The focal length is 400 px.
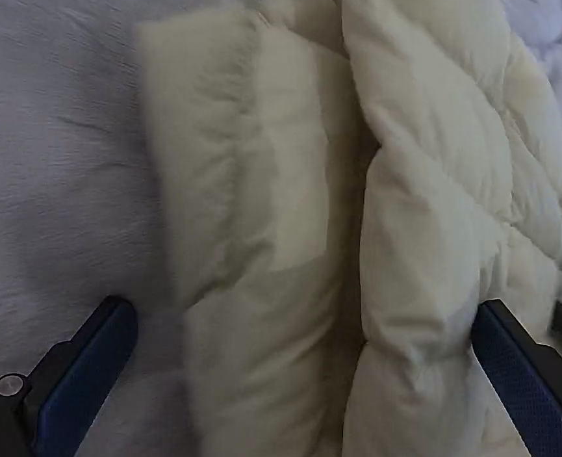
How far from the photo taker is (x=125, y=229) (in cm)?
9.6

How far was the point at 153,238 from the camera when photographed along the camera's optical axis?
0.101 metres

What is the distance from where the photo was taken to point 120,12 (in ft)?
0.300

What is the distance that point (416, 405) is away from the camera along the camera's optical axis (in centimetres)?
8.7

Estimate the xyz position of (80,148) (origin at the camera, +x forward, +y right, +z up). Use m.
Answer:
(0.088, -0.050, 0.018)

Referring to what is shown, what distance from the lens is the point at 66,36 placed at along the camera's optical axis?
0.272ft

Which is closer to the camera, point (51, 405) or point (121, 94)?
point (51, 405)

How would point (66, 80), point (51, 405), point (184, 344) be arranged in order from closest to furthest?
point (51, 405)
point (66, 80)
point (184, 344)

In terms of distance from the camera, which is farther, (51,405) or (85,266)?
(85,266)

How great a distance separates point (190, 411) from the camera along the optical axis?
0.107 metres

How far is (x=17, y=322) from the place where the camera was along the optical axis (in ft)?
0.260

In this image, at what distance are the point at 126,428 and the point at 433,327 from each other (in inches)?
3.32

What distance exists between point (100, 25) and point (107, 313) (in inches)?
2.90

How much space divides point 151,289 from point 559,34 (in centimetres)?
51.7

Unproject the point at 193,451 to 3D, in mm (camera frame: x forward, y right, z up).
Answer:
(107, -27, -69)

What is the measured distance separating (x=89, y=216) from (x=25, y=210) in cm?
1.7

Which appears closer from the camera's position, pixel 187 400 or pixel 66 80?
pixel 66 80

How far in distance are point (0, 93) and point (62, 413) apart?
73 millimetres

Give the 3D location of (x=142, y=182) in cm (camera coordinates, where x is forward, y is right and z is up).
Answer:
(9.9, -3.6, 1.1)

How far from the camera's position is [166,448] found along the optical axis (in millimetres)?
101

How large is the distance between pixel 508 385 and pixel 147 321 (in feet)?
0.303

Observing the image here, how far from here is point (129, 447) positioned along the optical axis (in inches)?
3.71

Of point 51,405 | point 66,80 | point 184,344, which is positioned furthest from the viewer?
point 184,344
